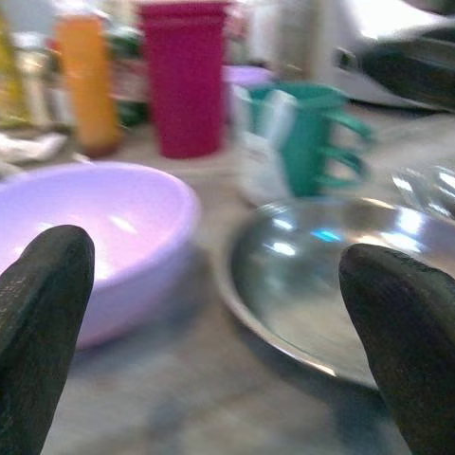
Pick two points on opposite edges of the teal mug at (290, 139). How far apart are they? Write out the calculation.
Actual size ≈ 9.5 cm
Edge pixels: (239, 147), (370, 128)
Apparent size = √((370 − 239)² + (147 − 128)²) = 132 px
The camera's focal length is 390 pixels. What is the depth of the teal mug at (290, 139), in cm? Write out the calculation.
Distance = focal length × actual size ÷ apparent size = 390 × 9.5 ÷ 132 = 28.1 cm
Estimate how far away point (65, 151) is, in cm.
47.7
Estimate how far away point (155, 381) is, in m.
0.183
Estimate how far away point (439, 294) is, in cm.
6.9
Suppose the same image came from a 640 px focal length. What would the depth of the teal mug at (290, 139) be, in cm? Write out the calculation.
Distance = focal length × actual size ÷ apparent size = 640 × 9.5 ÷ 132 = 46.1 cm
